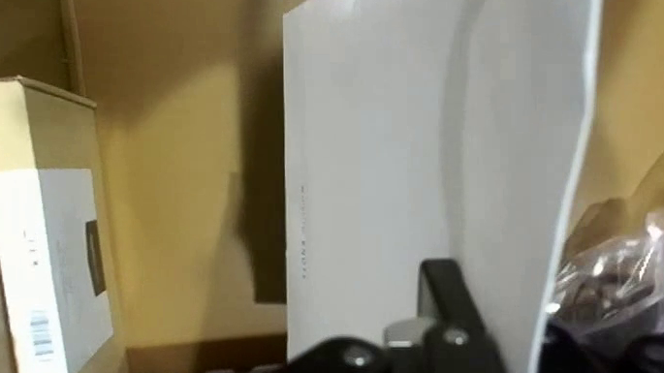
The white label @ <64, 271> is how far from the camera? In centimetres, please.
42.7cm
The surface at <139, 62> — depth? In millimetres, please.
563mm
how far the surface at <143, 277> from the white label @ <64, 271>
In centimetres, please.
12.9cm
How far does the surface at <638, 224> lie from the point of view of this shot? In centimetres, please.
56.4cm
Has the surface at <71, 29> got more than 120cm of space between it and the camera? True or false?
False
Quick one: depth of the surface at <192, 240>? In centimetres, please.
55.5cm
